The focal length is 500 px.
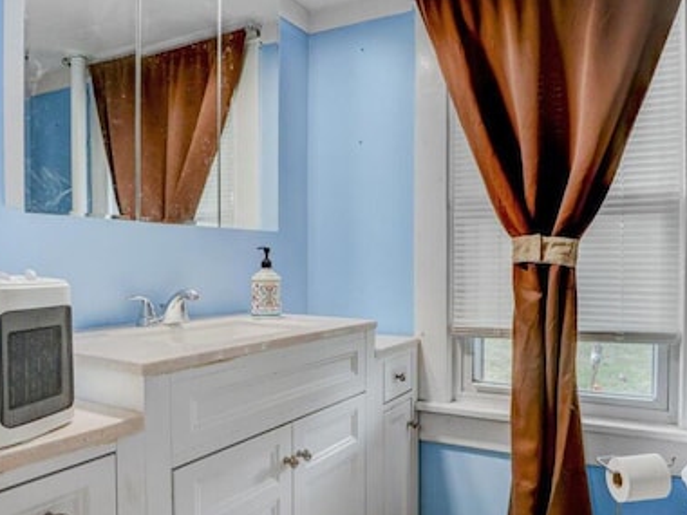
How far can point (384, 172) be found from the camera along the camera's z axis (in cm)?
203

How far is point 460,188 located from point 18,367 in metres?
1.46

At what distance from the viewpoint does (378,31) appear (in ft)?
6.69

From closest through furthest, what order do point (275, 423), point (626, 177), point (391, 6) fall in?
point (275, 423), point (626, 177), point (391, 6)

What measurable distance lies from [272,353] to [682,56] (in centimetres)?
153

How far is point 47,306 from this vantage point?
92cm

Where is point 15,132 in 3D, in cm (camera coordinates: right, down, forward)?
(-77, -30, 132)

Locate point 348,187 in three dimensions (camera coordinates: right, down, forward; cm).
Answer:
(3, -30, 213)

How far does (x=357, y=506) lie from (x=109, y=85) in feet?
4.76

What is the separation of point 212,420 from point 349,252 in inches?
42.3

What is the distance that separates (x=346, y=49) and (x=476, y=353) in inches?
53.6

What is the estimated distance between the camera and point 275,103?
2.02 metres

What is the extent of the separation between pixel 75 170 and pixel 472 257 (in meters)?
1.28

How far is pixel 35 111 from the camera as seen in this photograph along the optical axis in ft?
4.43

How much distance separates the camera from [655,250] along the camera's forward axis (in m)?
1.54

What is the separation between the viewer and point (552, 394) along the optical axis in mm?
1534

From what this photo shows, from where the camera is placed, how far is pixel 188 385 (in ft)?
3.69

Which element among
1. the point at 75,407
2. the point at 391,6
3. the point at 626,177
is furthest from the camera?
the point at 391,6

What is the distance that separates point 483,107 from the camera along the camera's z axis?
1707 mm

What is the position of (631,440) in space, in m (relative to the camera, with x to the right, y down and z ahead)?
(0.95, 0.60, 1.55)

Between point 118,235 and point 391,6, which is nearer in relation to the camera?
point 118,235

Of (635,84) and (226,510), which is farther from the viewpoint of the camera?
(635,84)

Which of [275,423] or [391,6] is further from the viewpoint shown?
[391,6]
